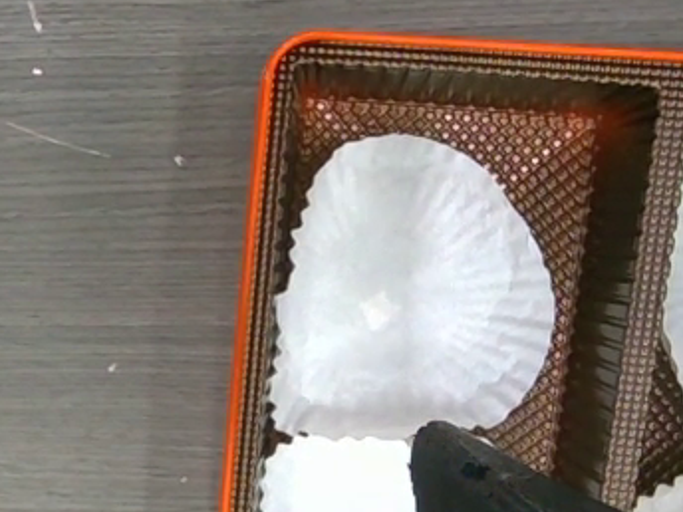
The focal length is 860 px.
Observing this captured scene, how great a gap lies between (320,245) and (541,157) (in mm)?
71

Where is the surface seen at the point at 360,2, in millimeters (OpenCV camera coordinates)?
(4, -79, 282)

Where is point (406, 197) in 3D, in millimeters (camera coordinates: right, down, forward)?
(19, -18, 276)

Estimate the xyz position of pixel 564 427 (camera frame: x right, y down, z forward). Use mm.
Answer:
(67, 53, 273)

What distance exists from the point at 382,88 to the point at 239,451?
11.2cm

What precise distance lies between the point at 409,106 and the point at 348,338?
0.074 metres

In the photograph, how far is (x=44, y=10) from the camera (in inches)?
10.90

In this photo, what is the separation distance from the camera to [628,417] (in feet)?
0.798

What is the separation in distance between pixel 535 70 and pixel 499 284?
68 millimetres

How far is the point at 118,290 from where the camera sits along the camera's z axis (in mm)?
280

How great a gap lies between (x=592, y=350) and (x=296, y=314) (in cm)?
8.6

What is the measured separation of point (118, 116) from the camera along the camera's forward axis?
0.279 metres

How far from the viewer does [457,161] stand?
0.273m

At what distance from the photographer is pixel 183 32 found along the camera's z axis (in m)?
0.280

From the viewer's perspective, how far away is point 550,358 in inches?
10.90

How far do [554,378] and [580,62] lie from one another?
0.314ft

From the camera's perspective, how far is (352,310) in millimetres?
279

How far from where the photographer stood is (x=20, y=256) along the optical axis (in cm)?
27.8
